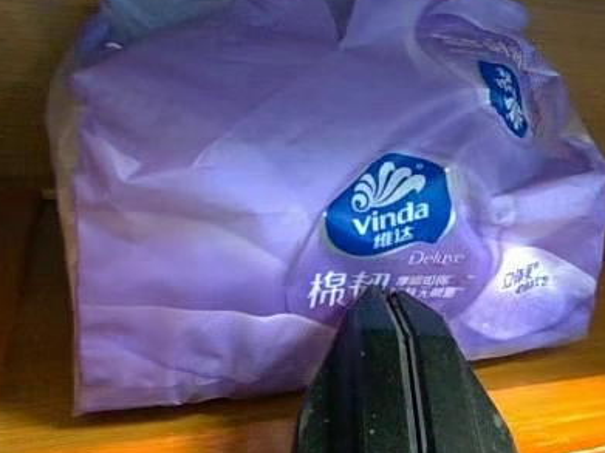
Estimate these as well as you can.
Find the depth of pixel (192, 217). (Unit: centimetres) Roughly is fine. 10 cm.
Pixel (440, 263) is how far from the camera in centimetres? Roughly is fine. 13 cm.
quick check: pixel (472, 166) or pixel (396, 356) closer to cam? Pixel (396, 356).
Please tell me the depth of pixel (305, 257) as seen from the camera. (Unit: centimetres) Roughly is fine. 11 cm.
If you measured from the camera, how much farther would pixel (553, 395) be than pixel (331, 361) in centimetres? Roughly is fine. 4 cm.
how far apart pixel (440, 263) and pixel (331, 361)
(Unit: centimetres) Roughly is fine. 4 cm.
need distance pixel (472, 166) to pixel (192, 217)
(Unit: centimetres) Roughly is fine. 6 cm.
